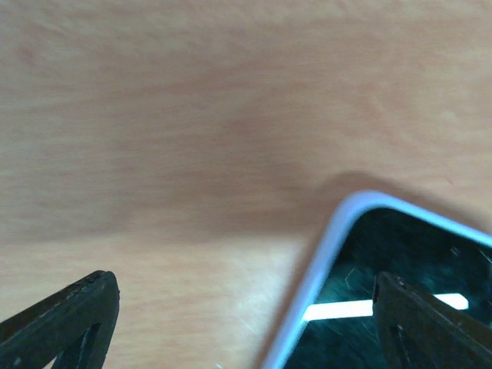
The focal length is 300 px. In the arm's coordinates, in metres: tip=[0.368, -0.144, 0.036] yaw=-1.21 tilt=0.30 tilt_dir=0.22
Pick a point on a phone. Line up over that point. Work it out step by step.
Phone: at (377, 234)
Spot straight below the gripper: (243, 255)
Gap right in the picture ≈ 0.051 m
Gap up in the picture ≈ 0.012 m
Picture right, in the arm's axes = (cos(yaw), sin(yaw)) = (cos(-1.21), sin(-1.21)) = (0.353, -0.936)
Picture up, in the arm's axes = (-sin(yaw), cos(yaw)) = (0.936, 0.353)
Move = gap right × picture right + gap up × picture up = 0.051 × (0.353, -0.936) + 0.012 × (0.936, 0.353) = (0.029, -0.043) m
Goal = tip + move = (0.368, -0.144) + (0.029, -0.043) = (0.397, -0.187) m
Length of the move = √(0.029² + (-0.043)²) = 0.052 m
Lined up already (within 0.02 m)? 0.052 ≥ 0.02, so no
